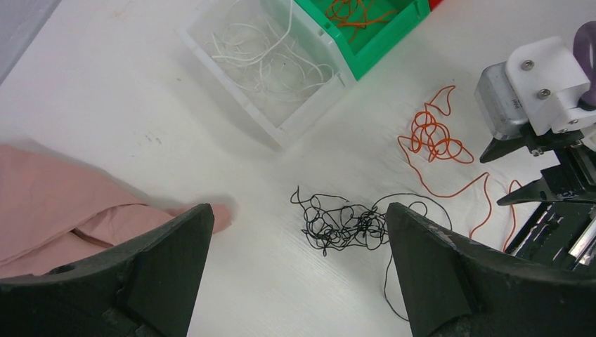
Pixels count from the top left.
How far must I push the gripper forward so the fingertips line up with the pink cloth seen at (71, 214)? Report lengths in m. 0.12 m.
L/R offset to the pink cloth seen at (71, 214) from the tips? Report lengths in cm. 29 cm left.
